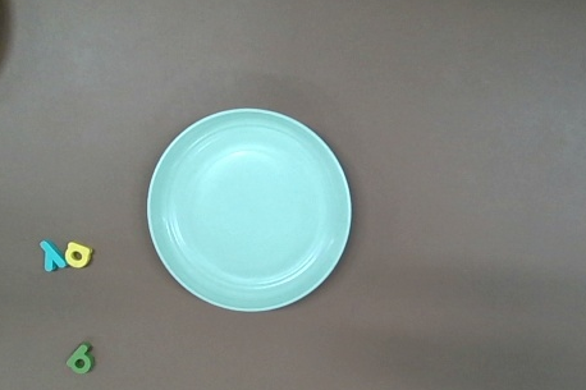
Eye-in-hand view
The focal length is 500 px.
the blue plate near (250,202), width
roughly 19.7 cm
